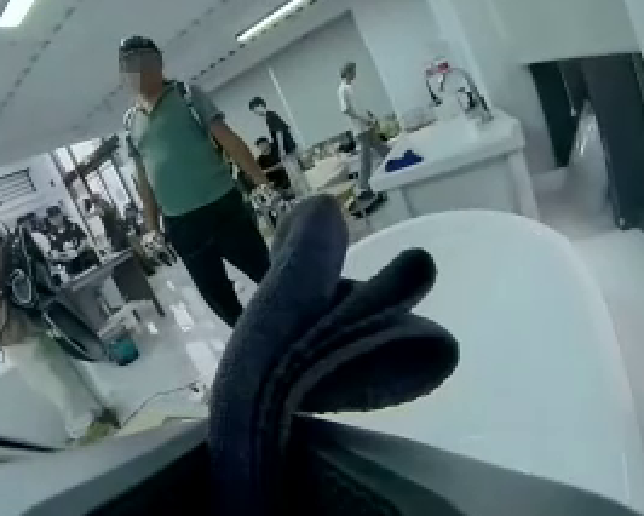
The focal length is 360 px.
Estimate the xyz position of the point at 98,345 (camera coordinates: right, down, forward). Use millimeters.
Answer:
(-1335, 548, 1922)

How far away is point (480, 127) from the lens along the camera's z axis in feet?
4.325

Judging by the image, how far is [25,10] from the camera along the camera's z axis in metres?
1.545

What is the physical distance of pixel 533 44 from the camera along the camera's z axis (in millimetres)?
1095

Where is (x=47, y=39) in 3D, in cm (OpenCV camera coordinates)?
(-244.6, -202.0, 242.9)

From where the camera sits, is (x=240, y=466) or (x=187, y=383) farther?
(x=187, y=383)

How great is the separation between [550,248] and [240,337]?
33.01 inches

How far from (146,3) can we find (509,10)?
3.247m

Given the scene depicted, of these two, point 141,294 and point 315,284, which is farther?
point 141,294

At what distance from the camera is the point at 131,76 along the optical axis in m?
1.321

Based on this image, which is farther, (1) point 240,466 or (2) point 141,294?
(2) point 141,294

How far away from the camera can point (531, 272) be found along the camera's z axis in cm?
79.4

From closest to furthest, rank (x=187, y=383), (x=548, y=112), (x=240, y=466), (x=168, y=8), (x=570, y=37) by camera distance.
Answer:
(x=240, y=466)
(x=570, y=37)
(x=548, y=112)
(x=187, y=383)
(x=168, y=8)

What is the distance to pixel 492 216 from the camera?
0.914 meters

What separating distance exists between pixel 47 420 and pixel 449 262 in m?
2.367

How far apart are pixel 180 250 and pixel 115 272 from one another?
6.960ft

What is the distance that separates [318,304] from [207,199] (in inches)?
61.20

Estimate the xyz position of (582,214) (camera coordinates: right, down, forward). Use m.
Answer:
(0.943, -0.146, 1.213)

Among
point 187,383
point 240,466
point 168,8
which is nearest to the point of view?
point 240,466

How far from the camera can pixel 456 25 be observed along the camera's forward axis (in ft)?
5.244

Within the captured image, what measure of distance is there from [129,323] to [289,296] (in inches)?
147.34

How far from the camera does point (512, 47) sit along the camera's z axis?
1.431m

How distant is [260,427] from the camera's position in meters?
0.084
